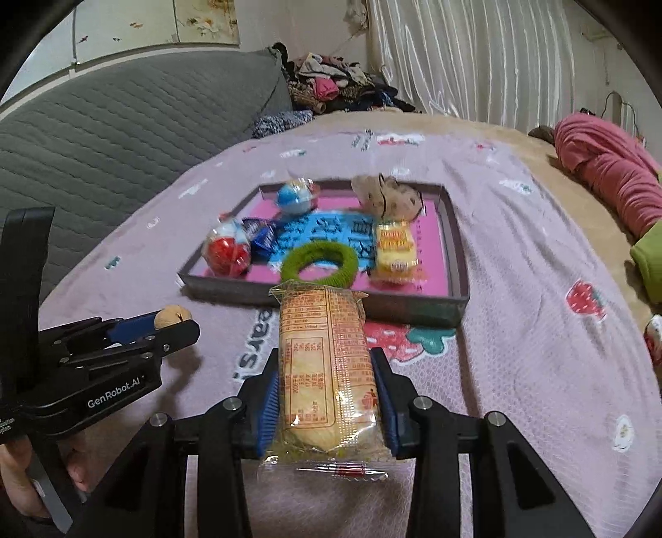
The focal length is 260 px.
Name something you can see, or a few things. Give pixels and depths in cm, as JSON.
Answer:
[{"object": "wrapped yellow snack pack", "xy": [325, 368], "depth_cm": 9.4}]

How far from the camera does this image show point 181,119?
66.6 centimetres

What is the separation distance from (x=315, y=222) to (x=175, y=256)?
22.0cm

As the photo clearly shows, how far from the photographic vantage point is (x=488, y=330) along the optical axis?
0.181m

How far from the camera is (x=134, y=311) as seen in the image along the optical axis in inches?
10.14

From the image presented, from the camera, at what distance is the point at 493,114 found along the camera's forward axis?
1599 millimetres

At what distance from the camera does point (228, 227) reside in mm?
251

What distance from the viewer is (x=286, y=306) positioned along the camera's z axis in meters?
0.122

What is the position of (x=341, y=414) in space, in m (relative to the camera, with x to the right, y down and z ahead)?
(0.004, 0.043, 0.080)

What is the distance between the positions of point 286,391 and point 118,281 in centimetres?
38.7

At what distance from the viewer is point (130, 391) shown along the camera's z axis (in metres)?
0.090

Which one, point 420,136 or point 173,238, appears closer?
point 173,238

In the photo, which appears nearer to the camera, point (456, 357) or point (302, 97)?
point (456, 357)

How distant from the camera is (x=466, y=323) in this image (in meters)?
0.189

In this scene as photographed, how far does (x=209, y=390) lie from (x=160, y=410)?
0.054 metres

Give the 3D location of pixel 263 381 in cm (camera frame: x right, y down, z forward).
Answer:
(-2.4, 3.4, 8.7)

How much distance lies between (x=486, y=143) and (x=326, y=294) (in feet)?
2.736
